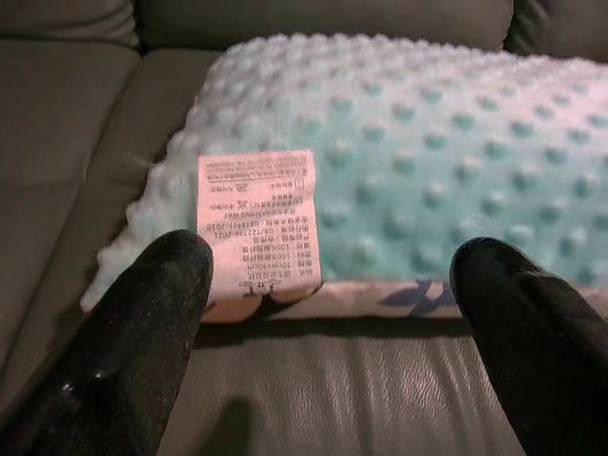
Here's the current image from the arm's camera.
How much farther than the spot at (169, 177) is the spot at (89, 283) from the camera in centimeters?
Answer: Around 4.0 cm
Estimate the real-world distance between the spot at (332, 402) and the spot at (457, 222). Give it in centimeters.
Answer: Around 10.9 cm
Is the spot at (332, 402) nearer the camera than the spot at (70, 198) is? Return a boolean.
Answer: True
